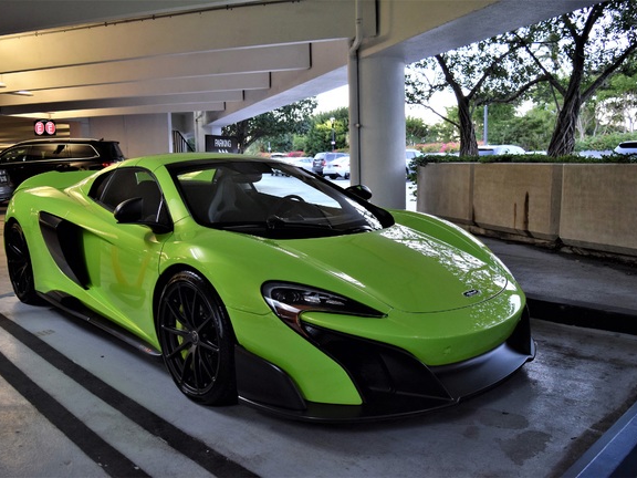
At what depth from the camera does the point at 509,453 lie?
2485 millimetres

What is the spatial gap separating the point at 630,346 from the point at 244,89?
16.0 metres

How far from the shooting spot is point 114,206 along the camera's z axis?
3.91m

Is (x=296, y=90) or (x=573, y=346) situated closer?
(x=573, y=346)

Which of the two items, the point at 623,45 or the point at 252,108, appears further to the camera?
the point at 252,108

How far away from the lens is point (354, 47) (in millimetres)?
9372

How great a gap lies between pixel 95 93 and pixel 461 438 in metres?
20.3

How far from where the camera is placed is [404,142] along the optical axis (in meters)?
9.80

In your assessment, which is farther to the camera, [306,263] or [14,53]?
[14,53]

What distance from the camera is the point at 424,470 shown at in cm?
235

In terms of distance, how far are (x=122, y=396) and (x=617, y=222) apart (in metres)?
5.21

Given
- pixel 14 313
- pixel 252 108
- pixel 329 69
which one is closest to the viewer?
pixel 14 313

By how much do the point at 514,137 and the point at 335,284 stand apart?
45.1m

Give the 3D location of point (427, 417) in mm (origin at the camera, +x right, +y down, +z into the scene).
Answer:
(557, 913, 2826)

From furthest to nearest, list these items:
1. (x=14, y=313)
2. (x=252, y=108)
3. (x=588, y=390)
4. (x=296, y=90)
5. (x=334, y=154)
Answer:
(x=334, y=154) > (x=252, y=108) > (x=296, y=90) > (x=14, y=313) > (x=588, y=390)

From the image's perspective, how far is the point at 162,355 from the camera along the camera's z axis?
321 cm

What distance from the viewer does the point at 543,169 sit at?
6.82m

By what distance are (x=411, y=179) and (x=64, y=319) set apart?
29.4 ft

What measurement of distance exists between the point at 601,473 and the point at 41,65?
588 inches

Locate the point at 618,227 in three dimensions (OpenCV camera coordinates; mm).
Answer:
(3215, -124, 5876)

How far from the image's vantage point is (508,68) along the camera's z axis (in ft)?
51.6

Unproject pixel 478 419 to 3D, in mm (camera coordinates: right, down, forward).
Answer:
(813, 919, 2805)

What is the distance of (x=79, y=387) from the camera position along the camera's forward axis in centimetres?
329
